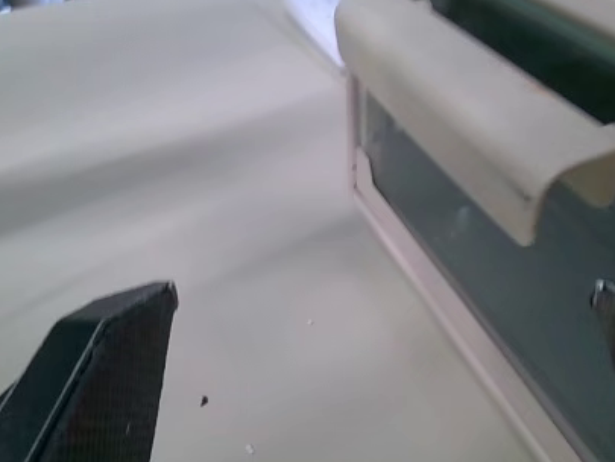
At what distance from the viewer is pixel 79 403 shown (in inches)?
2.53

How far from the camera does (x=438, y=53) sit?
190 millimetres

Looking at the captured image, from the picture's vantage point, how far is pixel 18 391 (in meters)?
0.065

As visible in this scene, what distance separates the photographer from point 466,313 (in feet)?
0.930

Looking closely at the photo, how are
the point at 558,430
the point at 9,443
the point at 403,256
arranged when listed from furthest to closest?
the point at 403,256
the point at 558,430
the point at 9,443

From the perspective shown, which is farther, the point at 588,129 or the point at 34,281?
the point at 34,281

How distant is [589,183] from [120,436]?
12.3 cm

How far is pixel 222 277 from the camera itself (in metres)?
0.351

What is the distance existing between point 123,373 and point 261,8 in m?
0.671

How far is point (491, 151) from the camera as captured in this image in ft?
0.509

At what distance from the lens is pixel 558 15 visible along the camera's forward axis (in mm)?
165

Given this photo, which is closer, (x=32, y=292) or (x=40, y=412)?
(x=40, y=412)

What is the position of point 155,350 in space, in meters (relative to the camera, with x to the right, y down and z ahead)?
(-0.023, 0.018, 0.090)

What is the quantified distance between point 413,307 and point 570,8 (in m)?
0.192

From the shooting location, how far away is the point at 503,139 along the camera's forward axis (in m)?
0.153

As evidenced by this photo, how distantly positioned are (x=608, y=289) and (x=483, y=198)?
7.1 cm

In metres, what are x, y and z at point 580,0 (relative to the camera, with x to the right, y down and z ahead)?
(0.070, -0.059, 0.157)

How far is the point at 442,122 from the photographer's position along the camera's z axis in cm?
17.6

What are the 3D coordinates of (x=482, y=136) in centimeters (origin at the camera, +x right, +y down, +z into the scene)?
(4.6, -2.5, 15.9)

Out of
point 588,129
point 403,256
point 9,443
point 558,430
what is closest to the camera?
point 9,443

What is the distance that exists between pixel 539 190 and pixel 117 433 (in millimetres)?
111

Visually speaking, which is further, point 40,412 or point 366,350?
point 366,350

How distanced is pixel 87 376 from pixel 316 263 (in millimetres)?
291
